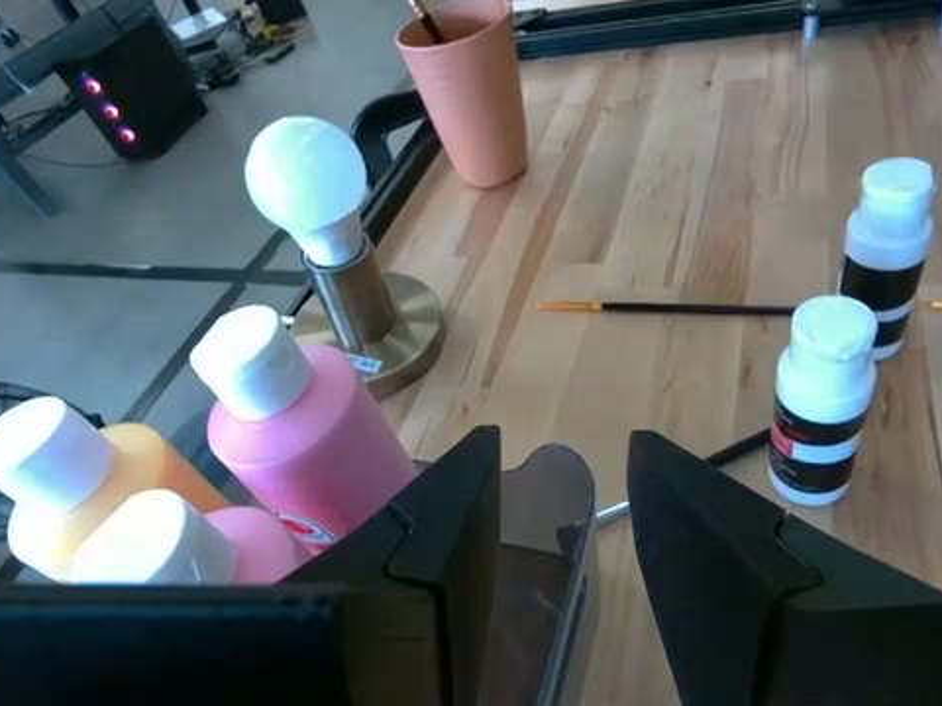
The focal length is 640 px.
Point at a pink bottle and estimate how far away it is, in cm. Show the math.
Location: (303, 440)
Opposite edges: (236, 474), (352, 365)
Apparent size = √((352 - 236)² + (474 - 365)²) = 159 px
Actual size ≈ 4.6 cm
Depth = focal length × actual size / apparent size = 640 × 4.6 / 159 = 18.5 cm
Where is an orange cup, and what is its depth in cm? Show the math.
Location: (464, 69)
Opposite edges: (428, 112), (518, 76)
Apparent size = √((518 - 428)² + (112 - 76)²) = 97 px
Actual size ≈ 7.0 cm
Depth = focal length × actual size / apparent size = 640 × 7.0 / 97 = 46.2 cm
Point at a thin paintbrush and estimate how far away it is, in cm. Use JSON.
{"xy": [634, 306], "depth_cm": 38.2}
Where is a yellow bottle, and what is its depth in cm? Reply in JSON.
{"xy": [67, 467], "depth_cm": 17.3}
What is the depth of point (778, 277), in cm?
37.4
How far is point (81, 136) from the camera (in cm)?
349.7
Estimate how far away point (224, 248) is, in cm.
229.7
